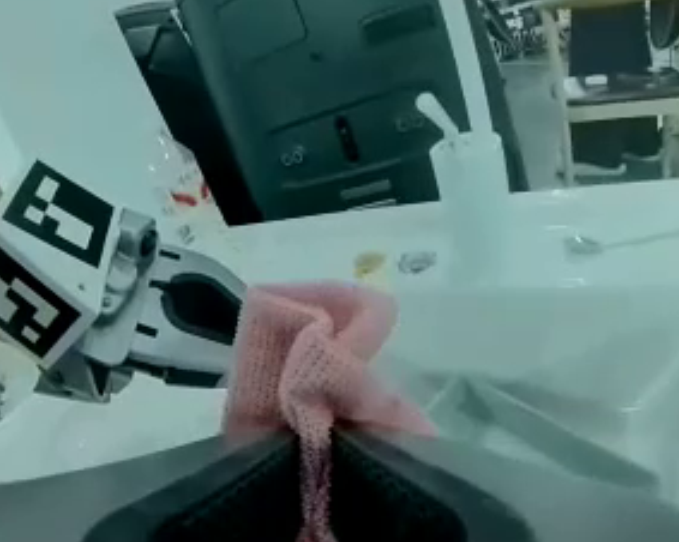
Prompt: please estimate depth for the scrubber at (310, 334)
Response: Approximately 110mm.

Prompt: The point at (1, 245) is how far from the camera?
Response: About 117mm from the camera.

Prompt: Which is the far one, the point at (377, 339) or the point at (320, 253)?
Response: That would be the point at (320, 253).

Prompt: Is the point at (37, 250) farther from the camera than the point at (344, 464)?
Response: yes

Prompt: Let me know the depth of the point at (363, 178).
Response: It's roughly 674mm from the lens.

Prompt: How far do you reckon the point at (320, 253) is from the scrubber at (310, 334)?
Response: Estimated: 338mm.

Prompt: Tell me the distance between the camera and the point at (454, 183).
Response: Around 269mm.

